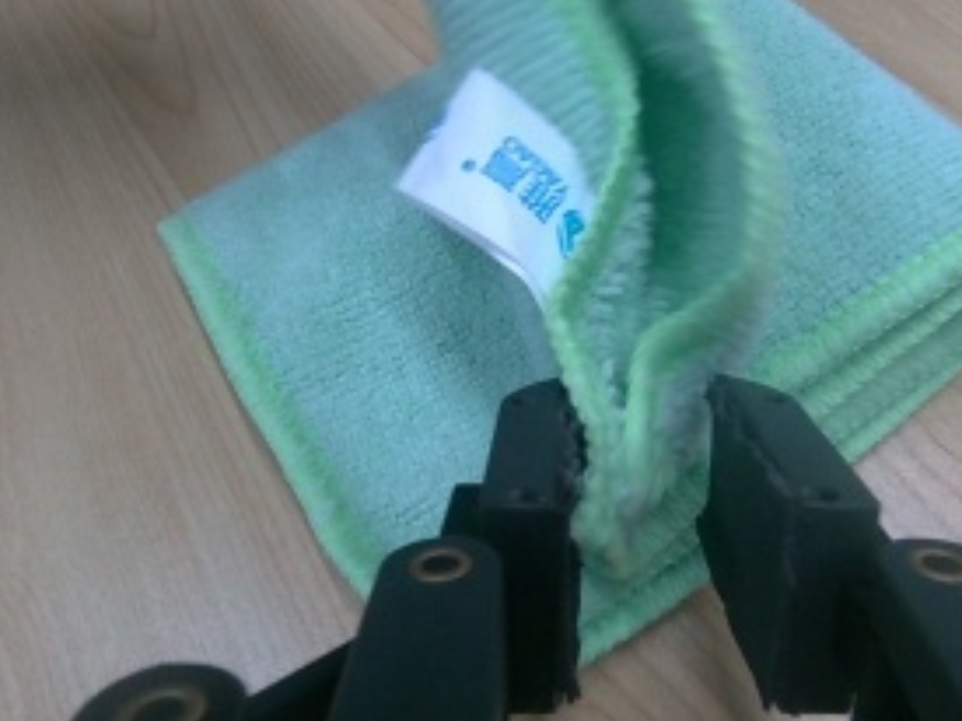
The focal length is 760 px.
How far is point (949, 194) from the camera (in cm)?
12.0
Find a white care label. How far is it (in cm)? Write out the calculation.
Position in the image: (491, 176)
Edges: (468, 235), (553, 128)
Apparent size = √((553 - 468)² + (235 - 128)²) = 137 px
True size ≈ 1.9 cm
Depth = focal length · true size / apparent size = 760 · 1.9 / 137 = 10.5 cm
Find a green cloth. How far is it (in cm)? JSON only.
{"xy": [820, 246], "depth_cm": 12.6}
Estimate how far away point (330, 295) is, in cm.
15.2
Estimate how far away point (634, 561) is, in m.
0.10
